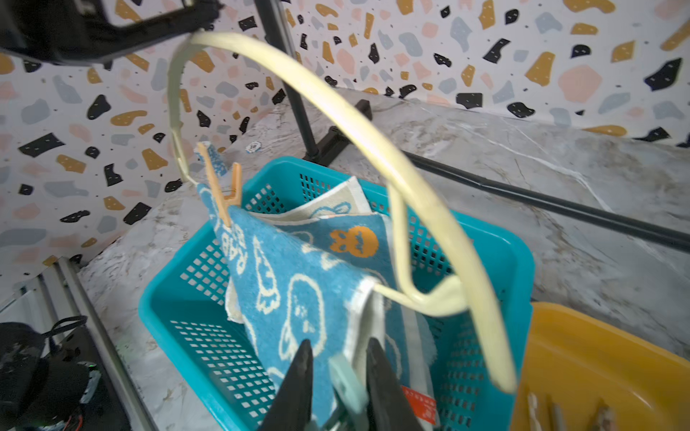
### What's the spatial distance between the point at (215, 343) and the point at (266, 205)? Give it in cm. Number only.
18.4

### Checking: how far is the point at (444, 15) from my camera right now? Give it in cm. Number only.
46.7

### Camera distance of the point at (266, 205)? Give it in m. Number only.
0.379

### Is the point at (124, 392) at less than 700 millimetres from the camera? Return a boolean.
true

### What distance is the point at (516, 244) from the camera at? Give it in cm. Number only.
22.8

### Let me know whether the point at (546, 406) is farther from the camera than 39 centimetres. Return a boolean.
false

